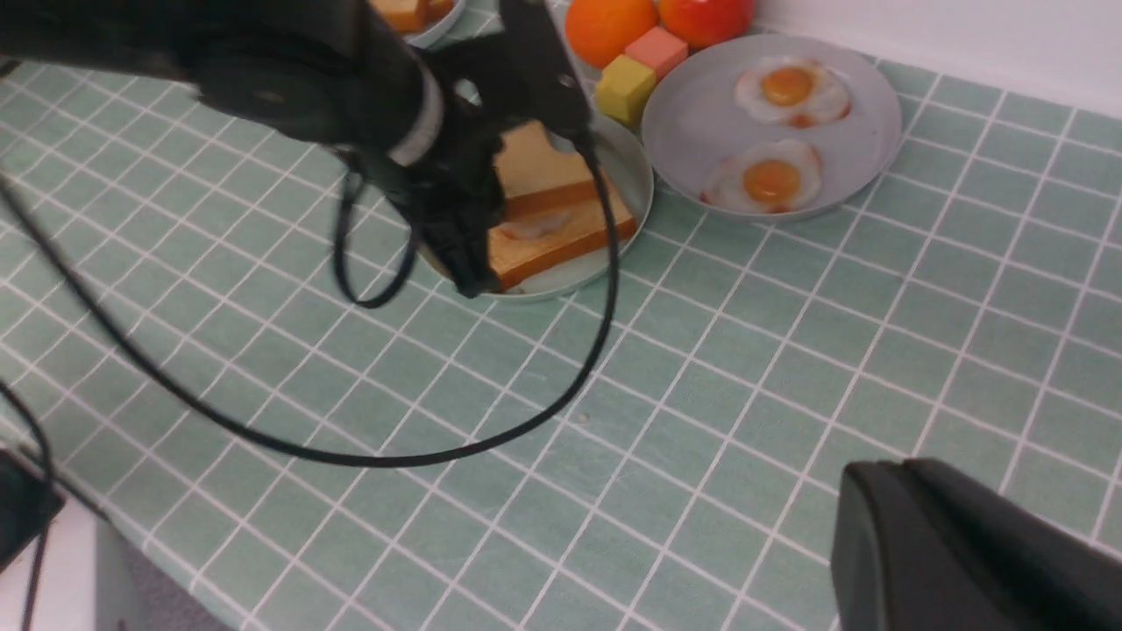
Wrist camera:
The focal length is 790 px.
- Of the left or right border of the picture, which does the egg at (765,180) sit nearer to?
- Right.
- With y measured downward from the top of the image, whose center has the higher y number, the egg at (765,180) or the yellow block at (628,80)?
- The egg.
